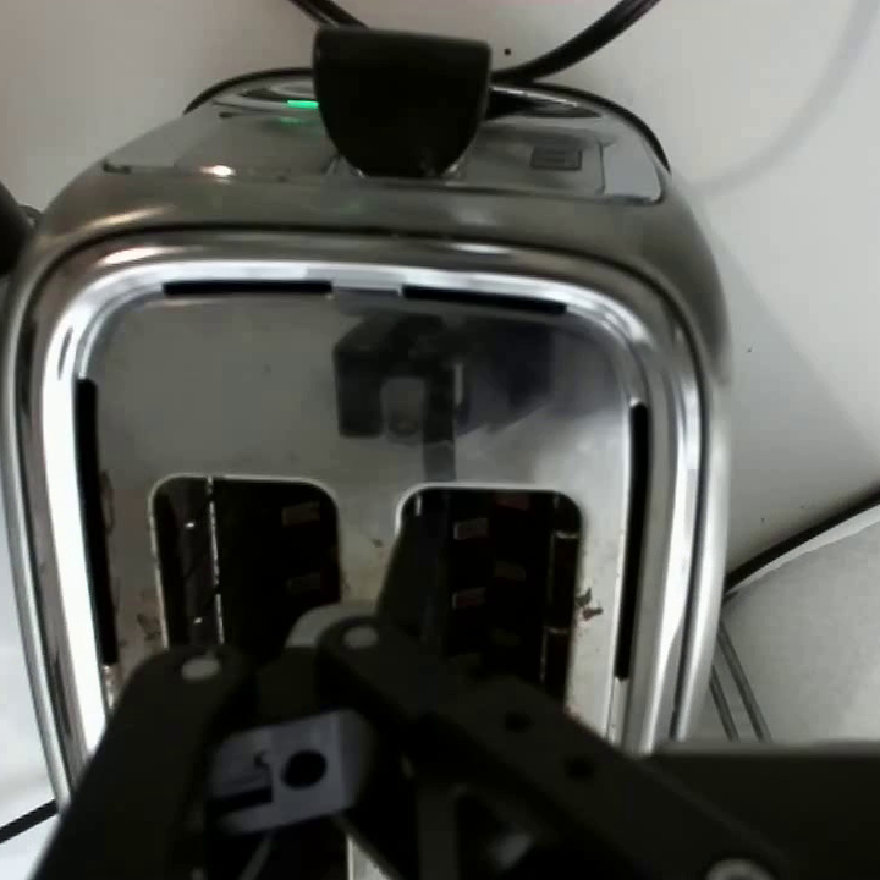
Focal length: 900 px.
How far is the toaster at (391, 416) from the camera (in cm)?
16.7
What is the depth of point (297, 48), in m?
0.32
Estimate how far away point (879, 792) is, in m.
0.09
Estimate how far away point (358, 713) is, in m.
0.11
